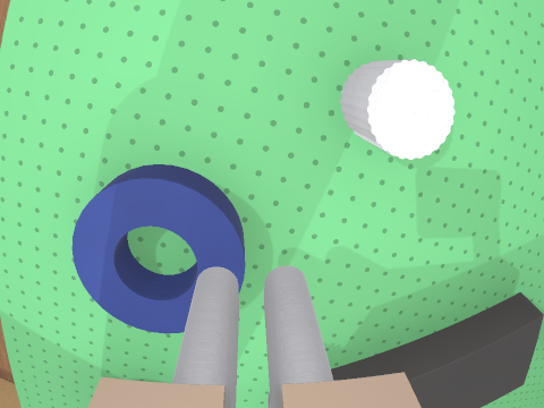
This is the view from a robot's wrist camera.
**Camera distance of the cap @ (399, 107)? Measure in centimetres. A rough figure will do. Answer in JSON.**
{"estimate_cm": 10}

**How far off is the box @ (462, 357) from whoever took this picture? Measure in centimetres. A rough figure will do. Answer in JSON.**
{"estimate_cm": 15}

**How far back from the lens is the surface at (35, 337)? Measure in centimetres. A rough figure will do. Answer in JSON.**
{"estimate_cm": 16}

